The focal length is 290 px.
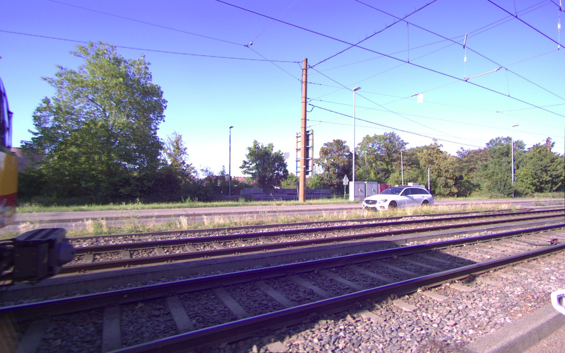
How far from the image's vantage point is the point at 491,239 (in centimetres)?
809

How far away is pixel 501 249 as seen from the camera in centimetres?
681

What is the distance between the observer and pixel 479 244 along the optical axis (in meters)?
7.16

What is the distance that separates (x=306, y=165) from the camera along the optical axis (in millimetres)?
23162

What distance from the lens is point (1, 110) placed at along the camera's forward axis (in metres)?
3.12

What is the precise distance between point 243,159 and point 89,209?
2645cm

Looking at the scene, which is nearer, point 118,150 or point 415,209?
point 415,209

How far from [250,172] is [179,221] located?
94.5ft

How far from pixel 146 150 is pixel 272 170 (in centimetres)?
1613

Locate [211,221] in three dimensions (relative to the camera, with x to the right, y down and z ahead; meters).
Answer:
(-2.28, 1.27, 9.05)

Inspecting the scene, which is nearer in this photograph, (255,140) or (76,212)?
(76,212)

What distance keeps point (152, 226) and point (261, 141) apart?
3400cm

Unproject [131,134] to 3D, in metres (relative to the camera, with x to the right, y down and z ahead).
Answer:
(-13.77, -3.81, 26.03)

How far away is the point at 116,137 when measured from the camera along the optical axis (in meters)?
24.5

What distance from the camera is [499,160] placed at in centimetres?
5181

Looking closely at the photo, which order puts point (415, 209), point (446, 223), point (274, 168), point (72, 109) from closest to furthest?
point (446, 223)
point (415, 209)
point (72, 109)
point (274, 168)

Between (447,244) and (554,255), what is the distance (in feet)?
6.53

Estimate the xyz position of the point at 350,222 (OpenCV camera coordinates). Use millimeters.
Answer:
(2452, 1582, 10825)

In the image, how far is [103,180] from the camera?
84.5ft

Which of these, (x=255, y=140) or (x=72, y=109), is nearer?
(x=72, y=109)

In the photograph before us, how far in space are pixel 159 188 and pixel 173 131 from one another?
16.9 metres

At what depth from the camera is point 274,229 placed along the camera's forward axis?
327 inches

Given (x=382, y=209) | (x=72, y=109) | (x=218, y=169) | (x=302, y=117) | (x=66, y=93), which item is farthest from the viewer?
(x=218, y=169)
